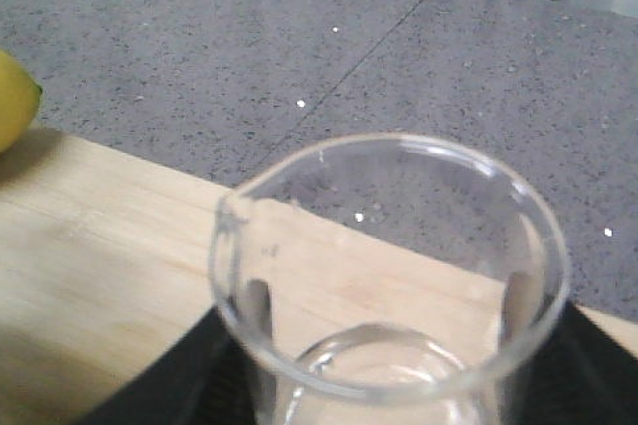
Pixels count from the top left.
(1) What's the left-right separation from the fingertips to the lemon near 0,93?
Solution: Something like 0.164 metres left.
(2) With 0.1 metres more along my pointing direction, would I still be short of the lemon near 0,93? (yes/no)
Solution: yes
